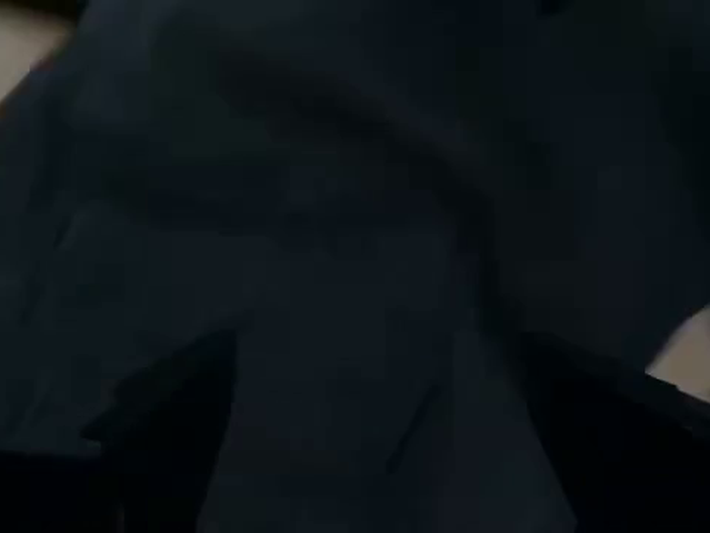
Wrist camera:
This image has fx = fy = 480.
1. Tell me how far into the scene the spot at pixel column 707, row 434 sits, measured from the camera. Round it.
about 6 centimetres
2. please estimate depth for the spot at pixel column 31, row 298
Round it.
about 21 centimetres
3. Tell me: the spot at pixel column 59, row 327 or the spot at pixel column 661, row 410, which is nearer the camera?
the spot at pixel column 661, row 410
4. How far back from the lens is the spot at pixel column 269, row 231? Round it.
about 23 centimetres
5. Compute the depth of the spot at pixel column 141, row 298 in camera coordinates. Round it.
about 22 centimetres
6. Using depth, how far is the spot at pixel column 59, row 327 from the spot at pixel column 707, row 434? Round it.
about 23 centimetres
